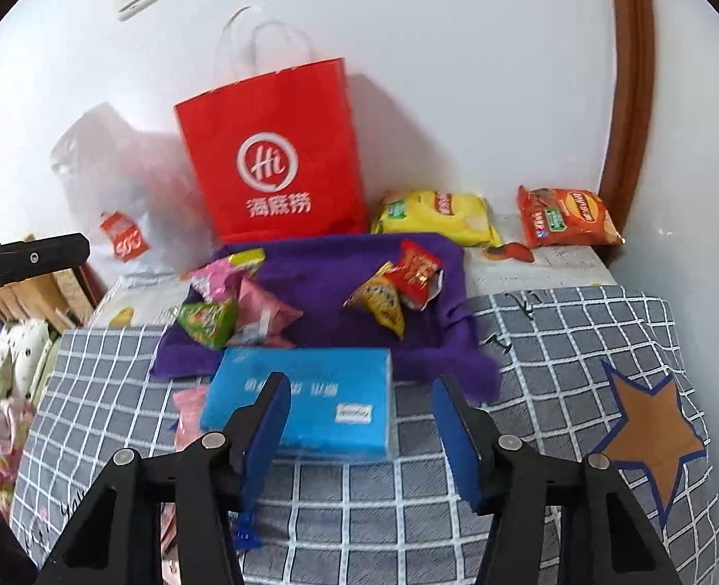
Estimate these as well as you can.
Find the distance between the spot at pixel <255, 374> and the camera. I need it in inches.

9.7

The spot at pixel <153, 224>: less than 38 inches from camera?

Yes.

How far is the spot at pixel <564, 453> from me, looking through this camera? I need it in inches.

8.2

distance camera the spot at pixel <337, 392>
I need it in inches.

9.0

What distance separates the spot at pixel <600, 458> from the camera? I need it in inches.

2.3

